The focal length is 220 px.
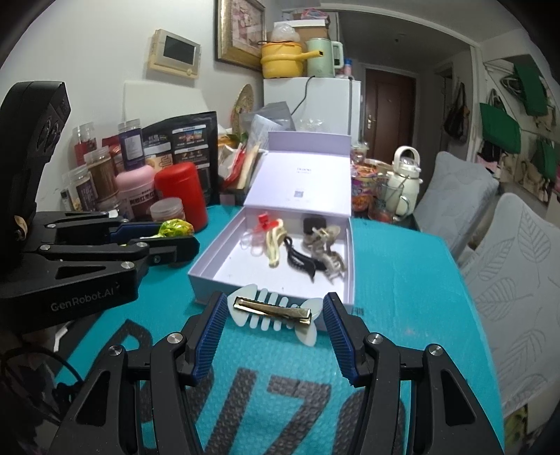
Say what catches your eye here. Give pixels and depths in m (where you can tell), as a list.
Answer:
- open white box (203, 277)
- white fishbone hair clip (273, 312): 0.112 m

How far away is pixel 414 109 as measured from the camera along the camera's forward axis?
9.043ft

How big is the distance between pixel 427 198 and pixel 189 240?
3.226ft

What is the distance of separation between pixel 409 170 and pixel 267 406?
592 mm

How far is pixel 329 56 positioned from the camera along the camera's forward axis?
842 millimetres

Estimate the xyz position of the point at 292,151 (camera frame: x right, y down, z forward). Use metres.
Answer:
(0.035, -0.208, 0.564)

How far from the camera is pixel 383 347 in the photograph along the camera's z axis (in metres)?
0.065

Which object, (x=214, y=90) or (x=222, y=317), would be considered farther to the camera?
(x=214, y=90)

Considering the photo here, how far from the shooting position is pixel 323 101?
93.7 cm

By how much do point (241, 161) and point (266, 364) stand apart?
18.80 inches

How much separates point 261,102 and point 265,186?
3.074 feet

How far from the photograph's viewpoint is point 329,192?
448mm

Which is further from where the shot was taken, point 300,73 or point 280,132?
point 300,73

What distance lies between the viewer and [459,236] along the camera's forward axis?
1.697 feet

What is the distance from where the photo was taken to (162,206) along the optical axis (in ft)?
1.056

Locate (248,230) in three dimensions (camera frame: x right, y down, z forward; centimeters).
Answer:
(-6.9, 0.6, 46.8)

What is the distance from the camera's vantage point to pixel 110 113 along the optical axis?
36.7 centimetres

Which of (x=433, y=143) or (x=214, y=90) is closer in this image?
(x=214, y=90)
